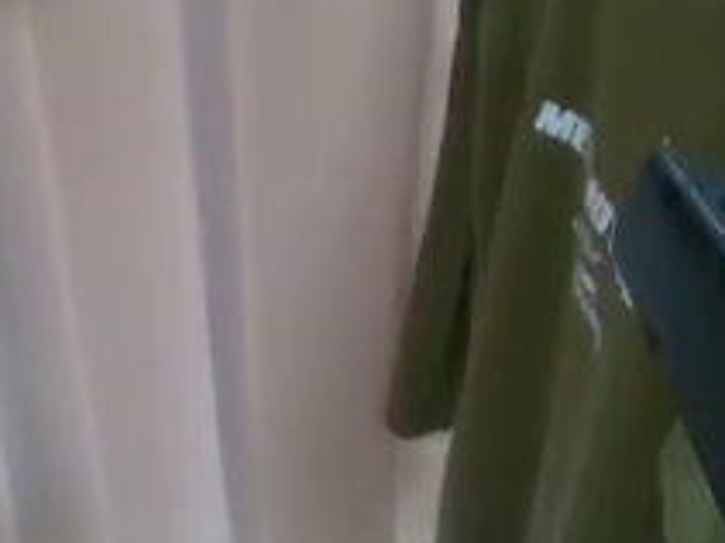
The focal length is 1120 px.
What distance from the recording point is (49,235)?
0.760m

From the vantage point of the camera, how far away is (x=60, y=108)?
712 millimetres

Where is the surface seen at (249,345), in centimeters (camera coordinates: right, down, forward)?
(-9.4, 5.9, 90.6)

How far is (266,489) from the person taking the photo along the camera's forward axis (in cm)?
102.8

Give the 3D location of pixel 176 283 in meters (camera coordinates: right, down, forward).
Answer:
(-0.138, 0.008, 0.814)

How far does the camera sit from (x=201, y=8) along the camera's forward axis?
70.8 centimetres

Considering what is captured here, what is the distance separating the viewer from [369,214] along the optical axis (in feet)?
2.957

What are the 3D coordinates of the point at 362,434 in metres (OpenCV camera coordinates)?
(-0.004, 0.147, 1.041)

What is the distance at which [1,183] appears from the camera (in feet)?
2.315

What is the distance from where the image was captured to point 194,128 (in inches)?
29.34

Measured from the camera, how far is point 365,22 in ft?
2.625

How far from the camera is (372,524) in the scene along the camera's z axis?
3.665ft

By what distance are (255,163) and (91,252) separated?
138 mm
